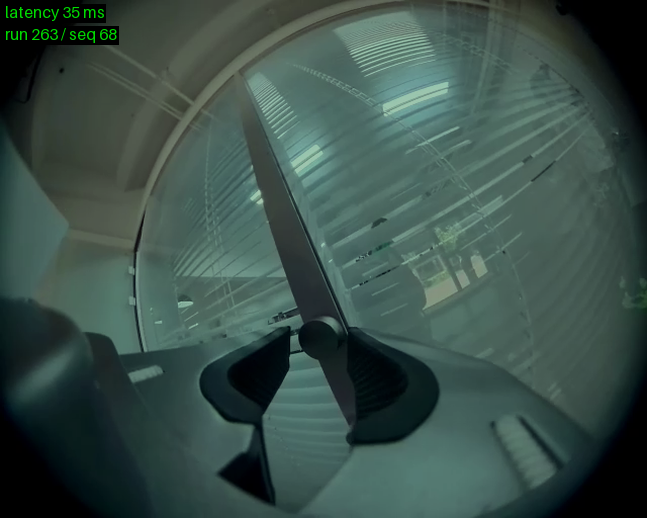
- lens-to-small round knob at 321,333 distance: 10.2 cm
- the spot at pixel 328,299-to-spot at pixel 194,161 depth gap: 26.0 cm
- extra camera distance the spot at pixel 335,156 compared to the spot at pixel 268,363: 8.0 cm
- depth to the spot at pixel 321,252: 12.8 cm
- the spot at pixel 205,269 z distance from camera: 24.0 cm
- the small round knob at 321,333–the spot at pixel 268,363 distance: 4.4 cm
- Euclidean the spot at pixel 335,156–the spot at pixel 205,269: 27.6 cm
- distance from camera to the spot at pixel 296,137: 17.7 cm
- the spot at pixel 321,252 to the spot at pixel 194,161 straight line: 57.4 cm
